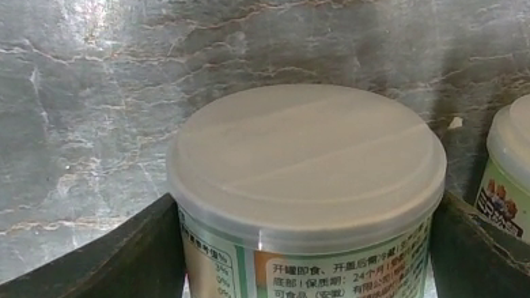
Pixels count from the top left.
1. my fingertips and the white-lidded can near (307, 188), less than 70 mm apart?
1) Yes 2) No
1
